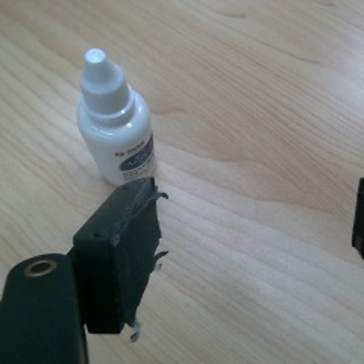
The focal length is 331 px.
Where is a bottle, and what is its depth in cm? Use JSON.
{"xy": [116, 127], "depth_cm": 13.3}
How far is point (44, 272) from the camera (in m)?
0.06
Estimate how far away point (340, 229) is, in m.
0.19
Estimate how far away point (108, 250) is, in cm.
6.7
